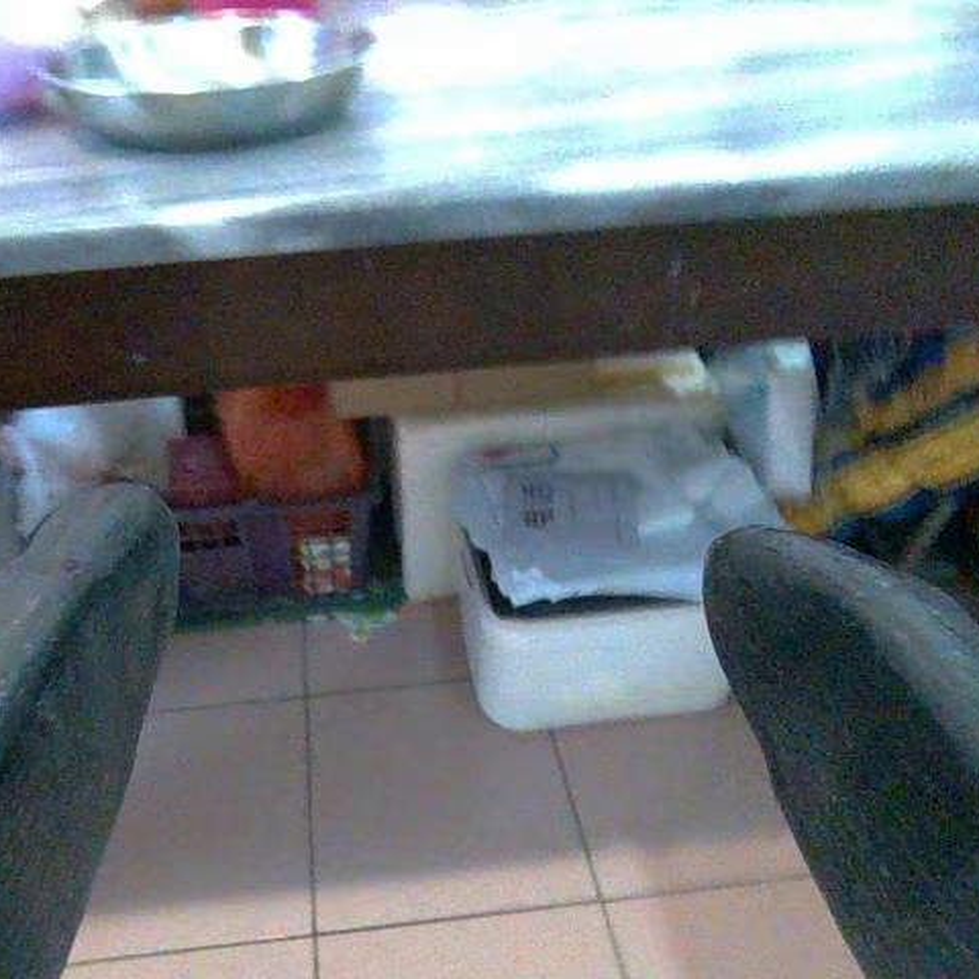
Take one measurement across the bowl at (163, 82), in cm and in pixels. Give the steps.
Actual size ≈ 14.0 cm
Endpoints: (46, 85), (360, 79)
Size in the image = √((360 - 46)² + (85 - 79)²) = 314 px
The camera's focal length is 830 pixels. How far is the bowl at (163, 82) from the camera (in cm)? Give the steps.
Distance from the camera = focal length · actual size / size in the image = 830 · 14.0 / 314 = 37.0 cm
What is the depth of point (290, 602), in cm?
108.3
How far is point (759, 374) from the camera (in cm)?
92.8
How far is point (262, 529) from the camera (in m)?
1.007
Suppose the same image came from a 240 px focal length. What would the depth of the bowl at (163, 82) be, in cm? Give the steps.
Distance from the camera = focal length · actual size / size in the image = 240 · 14.0 / 314 = 10.7 cm
